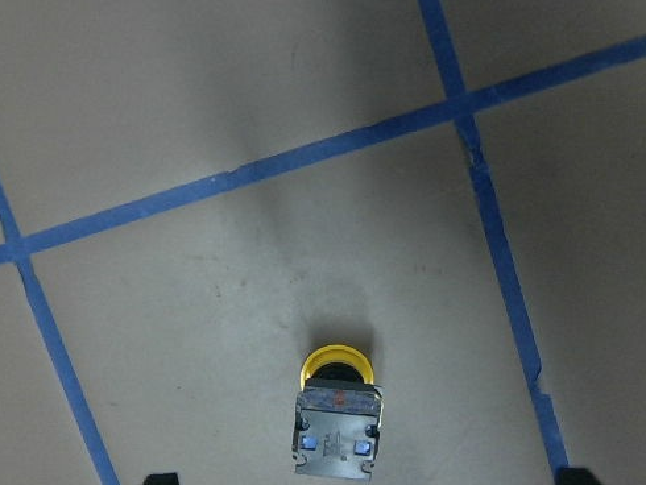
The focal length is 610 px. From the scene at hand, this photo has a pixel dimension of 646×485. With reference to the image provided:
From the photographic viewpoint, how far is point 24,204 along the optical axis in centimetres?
32.1

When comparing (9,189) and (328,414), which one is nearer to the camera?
(328,414)

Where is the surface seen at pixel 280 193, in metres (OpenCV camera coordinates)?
(-0.022, -0.025, 0.317)

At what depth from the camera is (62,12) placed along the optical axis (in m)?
0.307

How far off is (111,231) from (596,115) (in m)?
0.254

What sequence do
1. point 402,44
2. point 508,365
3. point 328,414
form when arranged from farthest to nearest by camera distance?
point 508,365 > point 402,44 > point 328,414

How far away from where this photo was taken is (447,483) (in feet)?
1.104

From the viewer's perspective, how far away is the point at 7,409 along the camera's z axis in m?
0.337

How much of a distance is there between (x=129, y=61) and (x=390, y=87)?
132mm

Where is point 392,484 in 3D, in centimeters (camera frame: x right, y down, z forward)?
(3.9, 13.5, 33.7)

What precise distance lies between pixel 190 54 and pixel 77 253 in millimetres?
120

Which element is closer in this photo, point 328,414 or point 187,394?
point 328,414

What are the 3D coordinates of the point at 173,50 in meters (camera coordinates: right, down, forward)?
(-0.075, -0.096, 0.308)

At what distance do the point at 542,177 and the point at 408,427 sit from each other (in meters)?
0.151

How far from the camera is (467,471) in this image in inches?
13.19

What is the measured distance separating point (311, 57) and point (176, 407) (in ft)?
0.657

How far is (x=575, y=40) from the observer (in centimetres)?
30.3

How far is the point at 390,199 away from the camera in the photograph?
316 mm

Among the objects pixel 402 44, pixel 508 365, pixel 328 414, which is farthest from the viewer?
pixel 508 365

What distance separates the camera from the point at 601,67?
0.304m

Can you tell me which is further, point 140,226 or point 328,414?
point 140,226

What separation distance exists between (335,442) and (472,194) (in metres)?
0.143

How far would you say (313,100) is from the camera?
310 mm
